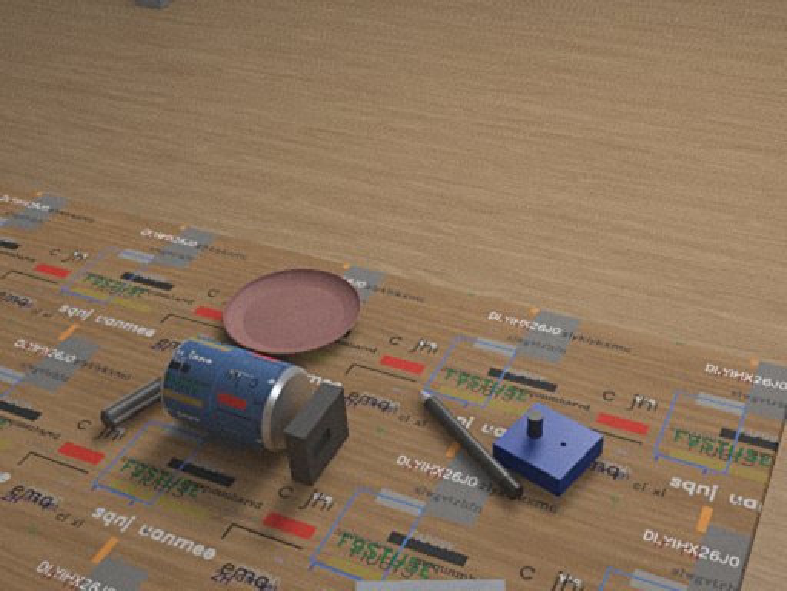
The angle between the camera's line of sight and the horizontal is 37 deg.
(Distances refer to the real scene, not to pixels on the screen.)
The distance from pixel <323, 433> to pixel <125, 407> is 8 inches.
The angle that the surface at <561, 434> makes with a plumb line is 90 deg.
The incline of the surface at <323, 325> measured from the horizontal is 0 deg.
